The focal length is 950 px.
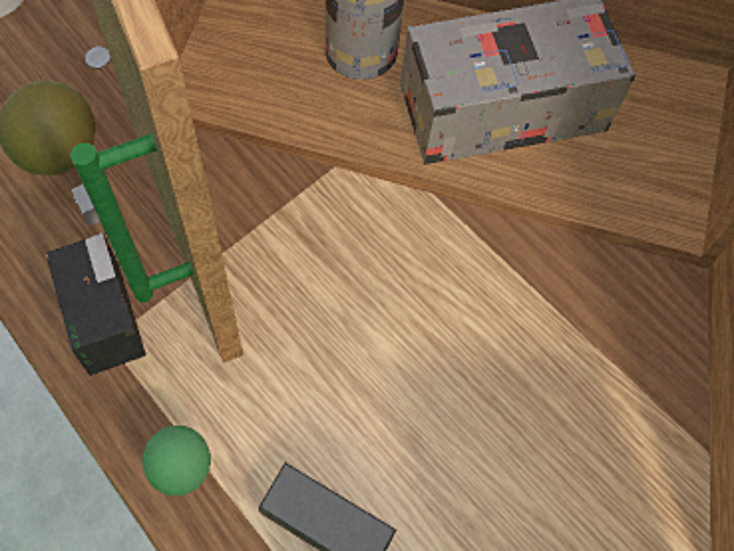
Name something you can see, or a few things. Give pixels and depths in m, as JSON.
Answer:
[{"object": "block", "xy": [327, 522], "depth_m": 0.553}, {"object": "box", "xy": [94, 305], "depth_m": 0.561}, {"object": "ball", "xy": [176, 460], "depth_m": 0.542}]

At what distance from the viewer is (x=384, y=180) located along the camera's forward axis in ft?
2.172

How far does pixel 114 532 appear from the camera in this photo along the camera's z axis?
1326 mm

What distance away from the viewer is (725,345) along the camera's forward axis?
595 mm

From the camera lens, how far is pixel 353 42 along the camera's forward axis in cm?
63.3

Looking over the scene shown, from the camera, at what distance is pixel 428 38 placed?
611 mm

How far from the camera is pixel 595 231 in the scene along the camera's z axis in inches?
25.40

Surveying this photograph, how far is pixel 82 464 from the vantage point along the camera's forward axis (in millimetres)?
1358

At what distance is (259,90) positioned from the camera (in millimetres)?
671
